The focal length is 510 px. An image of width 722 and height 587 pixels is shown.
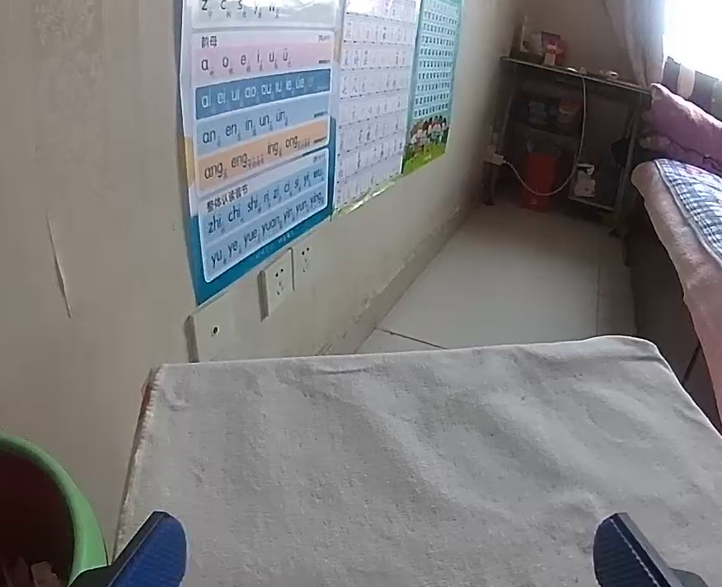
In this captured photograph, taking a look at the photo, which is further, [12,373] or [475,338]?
[475,338]

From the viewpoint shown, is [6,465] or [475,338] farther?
[475,338]

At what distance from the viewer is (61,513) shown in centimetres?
29.7

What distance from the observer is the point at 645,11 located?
1.945 meters

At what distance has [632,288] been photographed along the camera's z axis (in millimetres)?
1585

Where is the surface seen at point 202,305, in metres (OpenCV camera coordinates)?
(-0.217, 0.012, 0.673)

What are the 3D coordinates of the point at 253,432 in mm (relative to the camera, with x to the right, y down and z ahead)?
(-86, 108, 385)

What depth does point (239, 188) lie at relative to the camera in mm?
688

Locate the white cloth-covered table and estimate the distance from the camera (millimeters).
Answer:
[432,484], 348 millimeters

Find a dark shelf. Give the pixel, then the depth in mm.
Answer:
[564, 138], 2262 mm

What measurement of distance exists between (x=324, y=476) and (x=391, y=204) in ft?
3.283

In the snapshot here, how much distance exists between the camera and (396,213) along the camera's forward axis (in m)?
1.326

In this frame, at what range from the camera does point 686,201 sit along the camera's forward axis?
1.203 m

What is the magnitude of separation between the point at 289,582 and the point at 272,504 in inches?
2.50

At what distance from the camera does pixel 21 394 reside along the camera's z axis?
0.409 m

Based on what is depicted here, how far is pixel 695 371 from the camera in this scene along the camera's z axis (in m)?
0.750

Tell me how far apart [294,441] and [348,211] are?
28.66 inches

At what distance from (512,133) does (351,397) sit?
2.224 meters

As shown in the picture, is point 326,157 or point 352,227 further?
point 352,227
